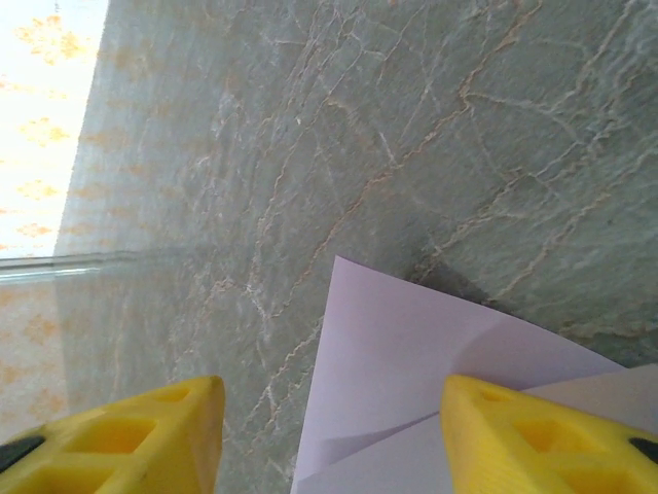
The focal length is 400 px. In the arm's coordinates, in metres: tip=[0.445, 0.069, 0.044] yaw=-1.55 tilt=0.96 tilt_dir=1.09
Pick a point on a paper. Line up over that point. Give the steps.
Paper: at (396, 334)
Spot straight below the gripper: (401, 372)
Offset right in the image ≈ -0.002 m
Offset up in the image ≈ 0.010 m
Image right, in the arm's axes = (cos(yaw), sin(yaw)) = (cos(-1.55), sin(-1.55)) = (0.021, -1.000)
Image up, in the arm's axes = (-sin(yaw), cos(yaw)) = (1.000, 0.021)
Move = offset right × image right + offset up × image up = -0.002 × (0.021, -1.000) + 0.010 × (1.000, 0.021) = (0.010, 0.002) m
New position = tip + move = (0.445, 0.069) + (0.010, 0.002) = (0.455, 0.071) m
Distance to move = √(0.010² + 0.002²) = 0.010 m
Lined up before moving (within 0.02 m)? 0.010 < 0.02, so yes
